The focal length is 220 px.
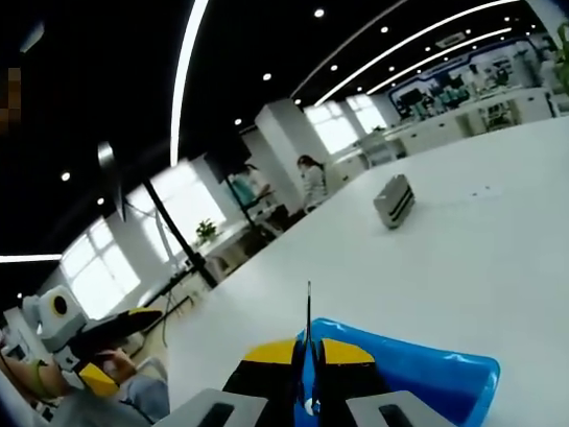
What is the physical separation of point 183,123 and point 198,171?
127.8 cm

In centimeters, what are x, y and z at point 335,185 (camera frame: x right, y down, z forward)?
(90.3, -51.0, 384.5)

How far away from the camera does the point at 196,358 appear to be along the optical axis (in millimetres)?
327

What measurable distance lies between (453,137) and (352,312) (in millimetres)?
2456

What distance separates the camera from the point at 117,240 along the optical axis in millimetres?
3331

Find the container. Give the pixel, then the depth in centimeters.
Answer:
[441,378], 8.1 centimeters

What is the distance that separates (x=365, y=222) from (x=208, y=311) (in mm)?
463

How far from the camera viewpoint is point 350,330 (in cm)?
15.0

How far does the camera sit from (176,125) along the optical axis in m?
2.664

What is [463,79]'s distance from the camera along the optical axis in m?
2.923

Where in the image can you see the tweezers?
[308,314]

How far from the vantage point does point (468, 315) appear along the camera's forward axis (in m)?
0.130

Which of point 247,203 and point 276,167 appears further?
point 276,167

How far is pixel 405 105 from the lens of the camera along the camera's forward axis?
4.357m

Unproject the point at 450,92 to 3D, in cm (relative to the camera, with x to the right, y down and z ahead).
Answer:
(357.1, -286.2, 333.8)

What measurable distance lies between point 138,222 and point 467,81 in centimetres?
733.2

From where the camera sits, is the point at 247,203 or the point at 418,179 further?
the point at 247,203

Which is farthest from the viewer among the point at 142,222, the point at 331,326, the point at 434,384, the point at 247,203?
the point at 142,222

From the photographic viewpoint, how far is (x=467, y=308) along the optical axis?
138 mm
